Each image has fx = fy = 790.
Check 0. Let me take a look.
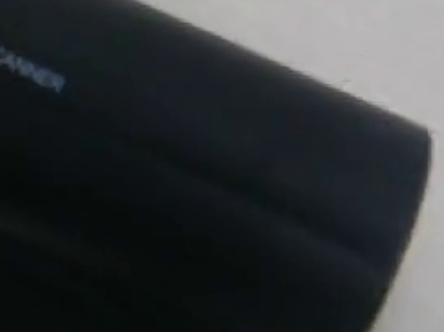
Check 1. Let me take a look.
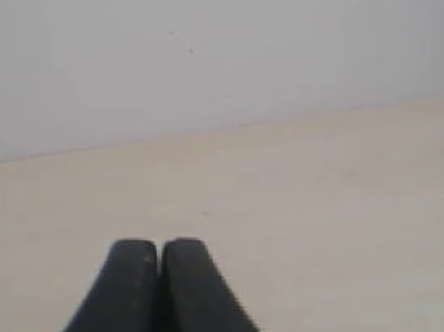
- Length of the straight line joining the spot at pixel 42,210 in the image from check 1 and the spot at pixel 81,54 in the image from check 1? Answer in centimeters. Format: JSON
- {"result_cm": 14.0}
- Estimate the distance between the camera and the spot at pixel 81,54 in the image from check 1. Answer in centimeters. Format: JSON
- {"result_cm": 68.1}
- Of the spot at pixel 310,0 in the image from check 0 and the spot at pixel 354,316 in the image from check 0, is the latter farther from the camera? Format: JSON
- {"result": false}
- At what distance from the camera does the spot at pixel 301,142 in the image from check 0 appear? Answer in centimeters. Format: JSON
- {"result_cm": 10.4}
